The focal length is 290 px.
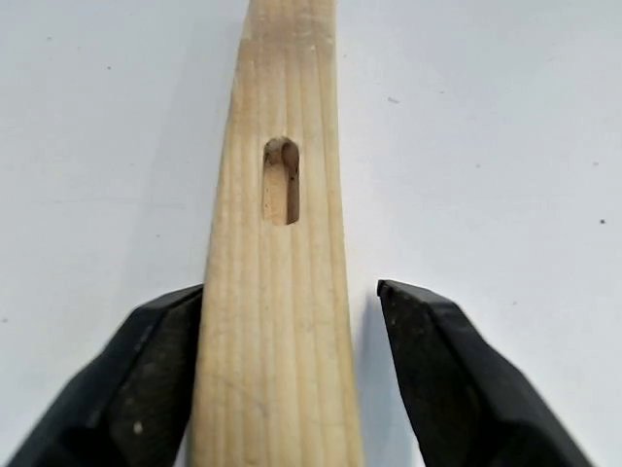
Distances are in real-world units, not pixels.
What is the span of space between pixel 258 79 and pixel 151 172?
0.05 metres

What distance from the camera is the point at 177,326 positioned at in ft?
0.25

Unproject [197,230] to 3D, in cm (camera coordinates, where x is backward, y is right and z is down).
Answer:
(-11.2, -4.1, -1.1)

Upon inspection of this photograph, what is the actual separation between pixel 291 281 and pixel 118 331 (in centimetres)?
4.1

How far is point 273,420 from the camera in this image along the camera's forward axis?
6.5cm

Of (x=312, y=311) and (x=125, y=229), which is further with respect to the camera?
(x=125, y=229)

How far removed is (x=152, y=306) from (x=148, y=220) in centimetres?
4.8

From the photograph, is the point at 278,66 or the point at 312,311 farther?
the point at 278,66

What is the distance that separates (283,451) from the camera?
0.06m

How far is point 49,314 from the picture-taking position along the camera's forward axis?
0.10m

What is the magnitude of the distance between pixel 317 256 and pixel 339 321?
0.02 metres

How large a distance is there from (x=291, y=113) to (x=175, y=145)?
0.06 meters

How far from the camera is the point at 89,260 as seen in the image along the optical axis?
0.10 metres

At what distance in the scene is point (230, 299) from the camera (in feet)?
0.24

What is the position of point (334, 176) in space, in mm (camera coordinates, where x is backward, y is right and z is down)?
(-87, 9, -25)

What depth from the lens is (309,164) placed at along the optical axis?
0.09 metres

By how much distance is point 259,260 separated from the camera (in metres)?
0.08

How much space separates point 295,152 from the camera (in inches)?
3.60

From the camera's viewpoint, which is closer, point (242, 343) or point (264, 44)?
point (242, 343)

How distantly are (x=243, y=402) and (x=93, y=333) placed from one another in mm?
65

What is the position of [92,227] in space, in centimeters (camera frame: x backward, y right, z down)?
(-10.8, -7.8, -1.2)
